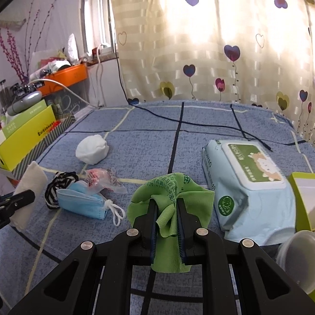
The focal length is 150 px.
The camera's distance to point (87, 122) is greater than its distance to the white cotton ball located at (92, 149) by 190 mm.
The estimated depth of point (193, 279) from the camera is 113 mm.
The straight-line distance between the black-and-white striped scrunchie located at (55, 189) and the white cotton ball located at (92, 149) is 98 mm.
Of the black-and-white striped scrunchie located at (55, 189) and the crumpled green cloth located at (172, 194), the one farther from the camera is the black-and-white striped scrunchie.
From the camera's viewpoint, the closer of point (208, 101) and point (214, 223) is point (214, 223).
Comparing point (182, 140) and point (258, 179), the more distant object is point (182, 140).
